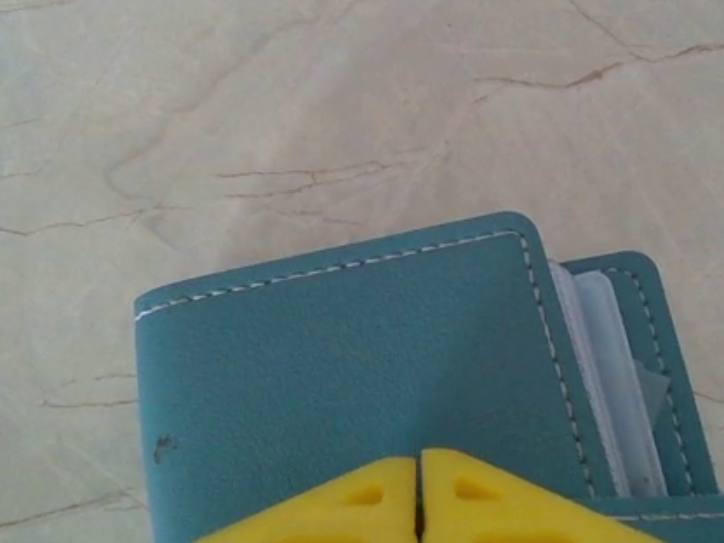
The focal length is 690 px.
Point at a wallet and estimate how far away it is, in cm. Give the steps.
Location: (294, 371)
Edge pixels: (138, 357), (702, 432)
Apparent size = √((702 − 138)² + (432 − 357)²) = 569 px
Physical size ≈ 8.2 cm
Distance from the camera = focal length × physical size / apparent size = 690 × 8.2 / 569 = 9.9 cm
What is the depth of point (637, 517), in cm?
8.8
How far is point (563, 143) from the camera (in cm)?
12.3
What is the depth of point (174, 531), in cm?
8.9
